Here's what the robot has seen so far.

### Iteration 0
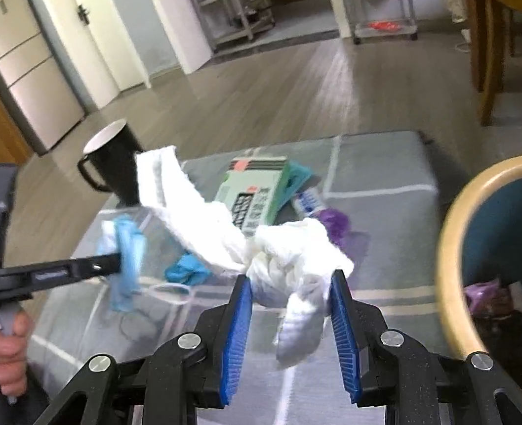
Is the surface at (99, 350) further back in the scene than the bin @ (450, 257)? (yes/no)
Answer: Yes.
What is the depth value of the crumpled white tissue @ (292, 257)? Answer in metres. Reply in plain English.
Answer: Roughly 0.115 meters.
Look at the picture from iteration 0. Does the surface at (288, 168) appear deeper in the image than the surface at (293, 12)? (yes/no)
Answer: No.

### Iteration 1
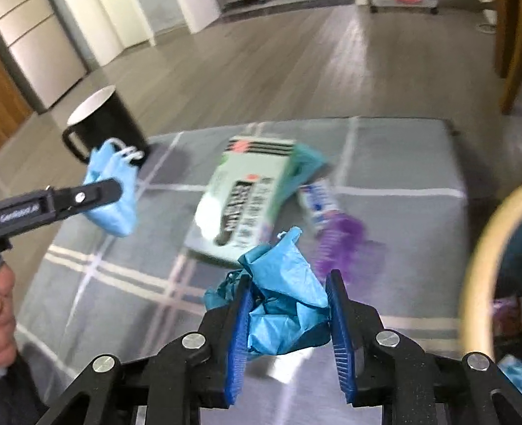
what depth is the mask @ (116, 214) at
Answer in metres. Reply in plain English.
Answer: Maybe 0.224 meters.
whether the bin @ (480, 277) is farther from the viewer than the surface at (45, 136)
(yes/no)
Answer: No.

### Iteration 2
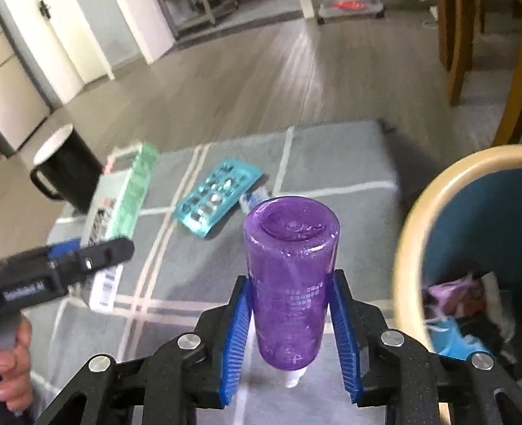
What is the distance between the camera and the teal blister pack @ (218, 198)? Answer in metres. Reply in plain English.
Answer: Somewhere near 0.322 meters.

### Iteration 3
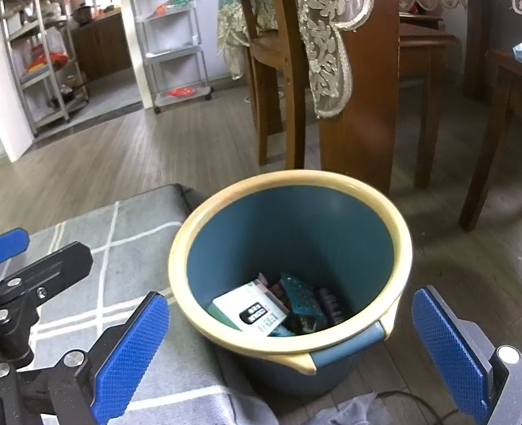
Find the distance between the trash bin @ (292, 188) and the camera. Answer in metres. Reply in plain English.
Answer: Its depth is about 0.416 meters.
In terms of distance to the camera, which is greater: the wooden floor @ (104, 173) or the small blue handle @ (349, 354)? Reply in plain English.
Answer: The wooden floor sits farther back.
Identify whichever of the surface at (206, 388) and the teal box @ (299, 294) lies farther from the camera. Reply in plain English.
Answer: Looks like the teal box @ (299, 294).
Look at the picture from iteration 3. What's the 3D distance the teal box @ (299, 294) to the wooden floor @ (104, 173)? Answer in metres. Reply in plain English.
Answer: roughly 1.026 meters
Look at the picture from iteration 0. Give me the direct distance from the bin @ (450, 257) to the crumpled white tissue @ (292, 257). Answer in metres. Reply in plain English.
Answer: About 0.140 meters apart.
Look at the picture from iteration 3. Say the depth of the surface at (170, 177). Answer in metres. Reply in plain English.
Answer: The surface at (170, 177) sits about 1.013 meters away.
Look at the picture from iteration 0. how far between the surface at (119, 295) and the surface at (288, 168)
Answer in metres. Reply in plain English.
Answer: Somewhere around 0.224 meters.
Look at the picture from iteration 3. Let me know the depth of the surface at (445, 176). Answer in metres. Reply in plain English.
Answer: About 0.781 meters from the camera.
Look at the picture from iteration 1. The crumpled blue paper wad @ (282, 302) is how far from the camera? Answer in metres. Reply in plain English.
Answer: Approximately 0.112 meters.
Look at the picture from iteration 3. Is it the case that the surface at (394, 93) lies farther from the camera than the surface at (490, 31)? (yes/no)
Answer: No.
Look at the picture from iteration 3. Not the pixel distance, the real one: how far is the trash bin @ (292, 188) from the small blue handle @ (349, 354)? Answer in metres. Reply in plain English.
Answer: 0.247 meters or so.
